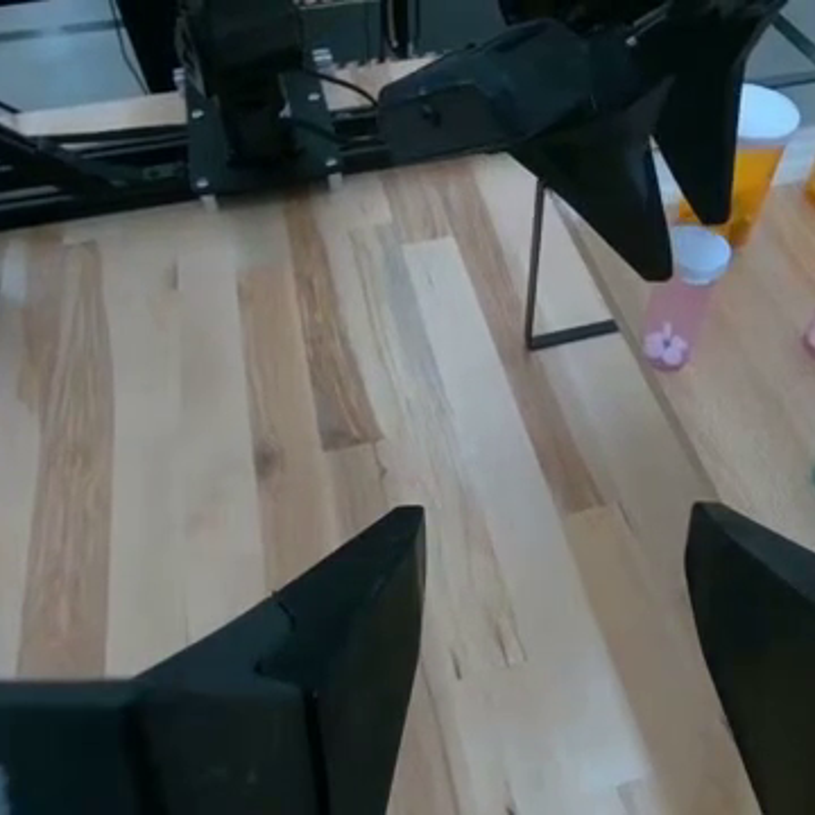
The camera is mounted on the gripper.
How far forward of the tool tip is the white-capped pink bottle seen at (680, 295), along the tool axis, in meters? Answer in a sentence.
Counting only the direction the gripper points, the white-capped pink bottle seen at (680, 295) is ahead of the jaw tips by 0.193 meters.

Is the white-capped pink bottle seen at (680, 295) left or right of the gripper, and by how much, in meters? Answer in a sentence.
The left/right gap between the gripper fingers and the white-capped pink bottle seen at (680, 295) measures 0.064 meters right.

